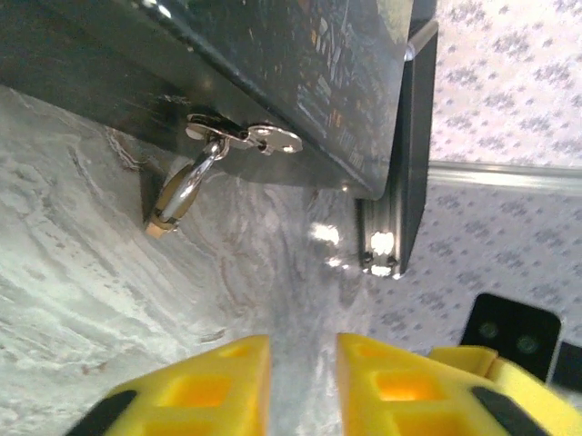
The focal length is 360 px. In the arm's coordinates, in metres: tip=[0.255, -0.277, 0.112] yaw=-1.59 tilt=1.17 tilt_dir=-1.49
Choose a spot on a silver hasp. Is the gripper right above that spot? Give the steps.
Silver hasp: at (238, 136)
Where the gripper would land: (59, 280)
Error right in the picture ≈ 0.019 m
Error up in the picture ≈ 0.051 m
Picture right, in the arm's axes = (cos(yaw), sin(yaw)) = (cos(-1.59), sin(-1.59)) = (-0.019, -1.000)
Picture up, in the arm's axes = (-sin(yaw), cos(yaw)) = (1.000, -0.019)
Move = error right * picture right + error up * picture up = 0.019 * (-0.019, -1.000) + 0.051 * (1.000, -0.019) = (0.051, -0.020) m
Target = tip + move = (0.255, -0.277) + (0.051, -0.020) = (0.306, -0.297) m
Length of the move = sqrt(0.051^2 + (-0.020)^2) = 0.055 m
Lined up (within 0.02 m)? 0.055 >= 0.02, so no
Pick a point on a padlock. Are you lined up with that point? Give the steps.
Padlock: at (162, 221)
Where the gripper would land: (59, 280)
Error right in the picture ≈ 0.033 m
Error up in the picture ≈ 0.015 m
Picture right, in the arm's axes = (cos(yaw), sin(yaw)) = (cos(-1.59), sin(-1.59)) = (-0.019, -1.000)
Picture up, in the arm's axes = (-sin(yaw), cos(yaw)) = (1.000, -0.019)
Move = error right * picture right + error up * picture up = 0.033 * (-0.019, -1.000) + 0.015 * (1.000, -0.019) = (0.014, -0.033) m
Target = tip + move = (0.255, -0.277) + (0.014, -0.033) = (0.269, -0.310) m
Length of the move = sqrt(0.014^2 + (-0.033)^2) = 0.036 m
Lined up (within 0.02 m)? 0.036 >= 0.02, so no
